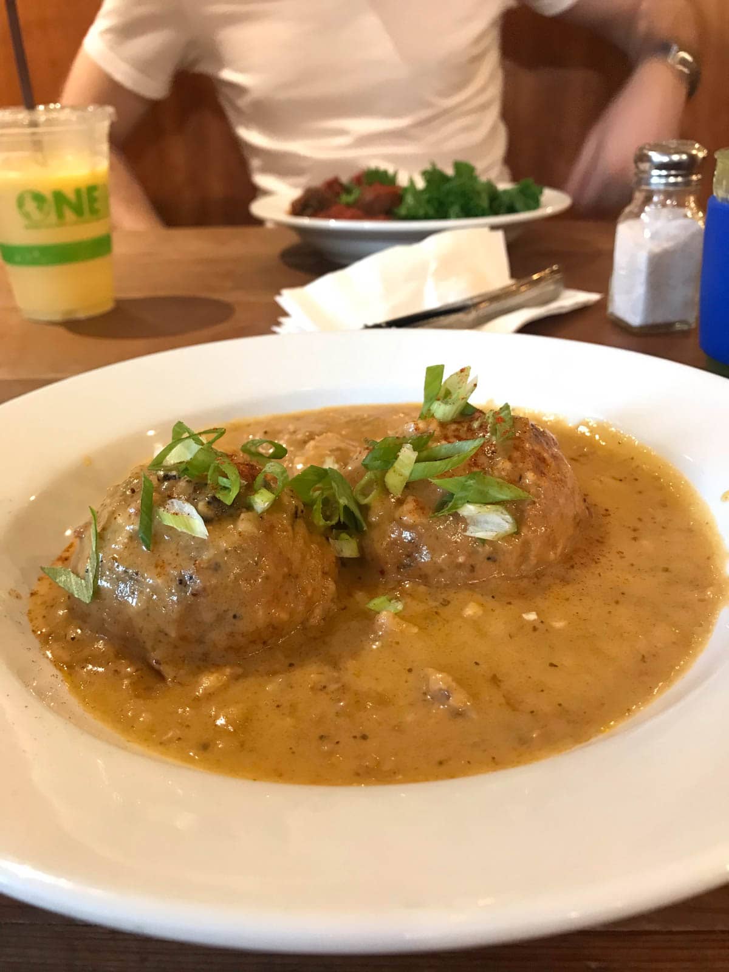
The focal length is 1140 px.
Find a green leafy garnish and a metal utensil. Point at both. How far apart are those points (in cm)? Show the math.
Green leafy garnish: pixel (464, 194), depth ≈ 89.0 cm
Metal utensil: pixel (485, 304), depth ≈ 76.2 cm
Gap in the image plane ≈ 10.6 cm
Depth gap = 89.0 - 76.2 = 12.8 cm
Straight-line distance = √(gap in the image plane² + depth gap²) = √(10.6² + 12.8²) = 16.6 cm
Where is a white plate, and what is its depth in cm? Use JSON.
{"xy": [391, 232], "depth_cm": 86.4}
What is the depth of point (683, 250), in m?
0.737
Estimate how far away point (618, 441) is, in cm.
64.0
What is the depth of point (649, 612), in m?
0.524
